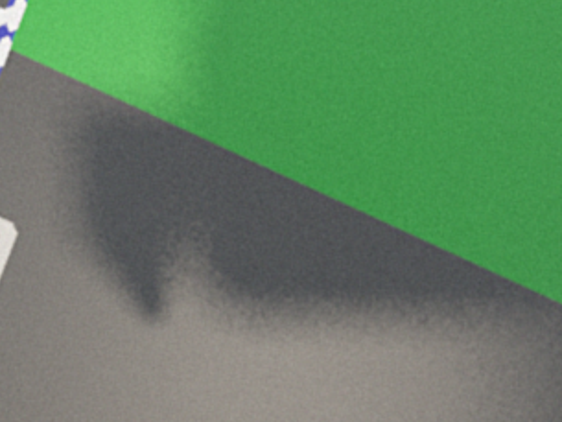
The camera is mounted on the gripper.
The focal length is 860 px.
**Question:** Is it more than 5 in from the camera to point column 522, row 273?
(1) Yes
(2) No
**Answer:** 1

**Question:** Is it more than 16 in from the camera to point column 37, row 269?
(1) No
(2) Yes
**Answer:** 1

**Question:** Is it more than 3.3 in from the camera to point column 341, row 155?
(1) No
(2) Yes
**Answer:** 2

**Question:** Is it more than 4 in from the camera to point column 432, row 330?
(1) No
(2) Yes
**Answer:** 2

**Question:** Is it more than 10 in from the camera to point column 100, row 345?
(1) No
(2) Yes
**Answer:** 1

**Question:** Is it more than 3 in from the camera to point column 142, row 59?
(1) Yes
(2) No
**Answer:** 1

